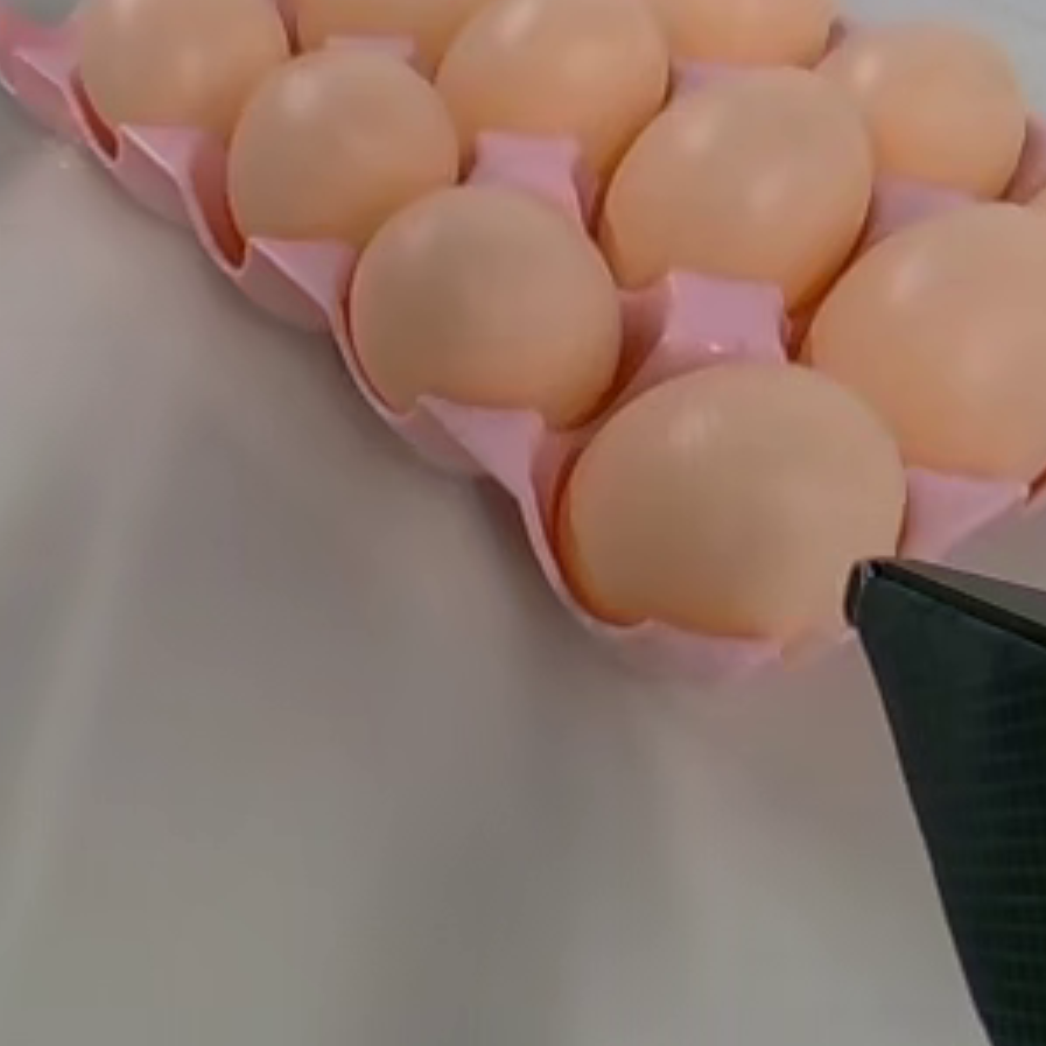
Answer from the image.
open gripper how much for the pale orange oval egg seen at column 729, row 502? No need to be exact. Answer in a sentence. Side to side, the width of the pale orange oval egg seen at column 729, row 502 is about 4 cm.
